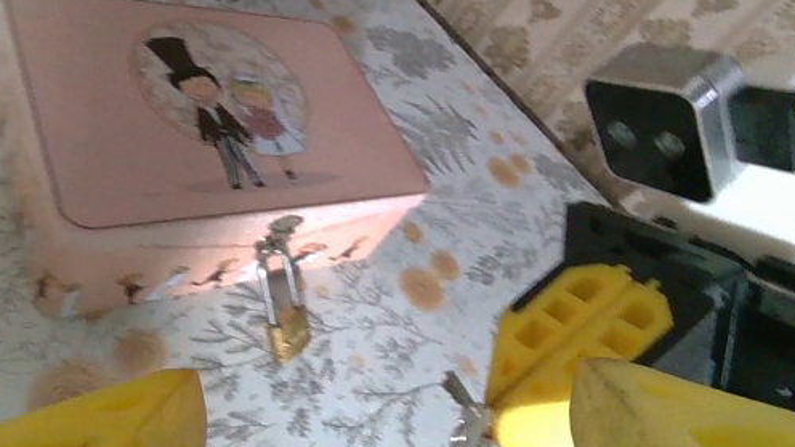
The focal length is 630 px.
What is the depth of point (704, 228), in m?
0.21
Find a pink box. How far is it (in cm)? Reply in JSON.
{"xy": [148, 116], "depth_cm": 34.8}
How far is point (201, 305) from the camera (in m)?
0.39
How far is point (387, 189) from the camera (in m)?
0.41
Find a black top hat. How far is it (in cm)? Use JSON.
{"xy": [169, 48], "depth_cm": 39.3}
